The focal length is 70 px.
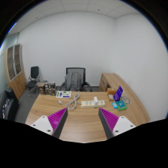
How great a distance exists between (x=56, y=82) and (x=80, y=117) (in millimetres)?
1696

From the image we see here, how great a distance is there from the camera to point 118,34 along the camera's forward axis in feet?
4.062

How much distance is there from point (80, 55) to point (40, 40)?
1338 millimetres

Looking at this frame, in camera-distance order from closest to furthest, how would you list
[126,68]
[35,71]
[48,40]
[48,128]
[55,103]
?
[48,128], [55,103], [126,68], [48,40], [35,71]

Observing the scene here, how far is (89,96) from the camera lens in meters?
0.842

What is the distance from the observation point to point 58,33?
1.219 metres

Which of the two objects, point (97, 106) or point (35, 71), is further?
point (35, 71)

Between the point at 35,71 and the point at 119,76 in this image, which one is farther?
the point at 35,71

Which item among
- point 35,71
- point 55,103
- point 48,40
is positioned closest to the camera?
point 55,103

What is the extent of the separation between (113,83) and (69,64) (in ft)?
4.111

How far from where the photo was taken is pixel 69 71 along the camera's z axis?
1.331 meters

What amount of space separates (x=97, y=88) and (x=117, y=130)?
6.992 ft

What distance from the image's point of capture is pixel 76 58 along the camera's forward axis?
167.1 cm

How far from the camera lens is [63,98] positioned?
2.521ft

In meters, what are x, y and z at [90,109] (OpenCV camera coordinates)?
(0.066, 0.277, 0.659)

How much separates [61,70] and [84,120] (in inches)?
62.90

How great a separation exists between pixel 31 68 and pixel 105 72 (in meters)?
2.389

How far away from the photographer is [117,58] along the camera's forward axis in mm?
1532

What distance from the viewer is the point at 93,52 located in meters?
1.634

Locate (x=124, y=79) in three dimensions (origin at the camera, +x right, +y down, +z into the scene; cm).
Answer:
(92.7, -10.8, 131.9)

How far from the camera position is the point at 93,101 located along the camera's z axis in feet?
2.366

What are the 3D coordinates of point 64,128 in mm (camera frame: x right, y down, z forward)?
(-172, 386, 447)
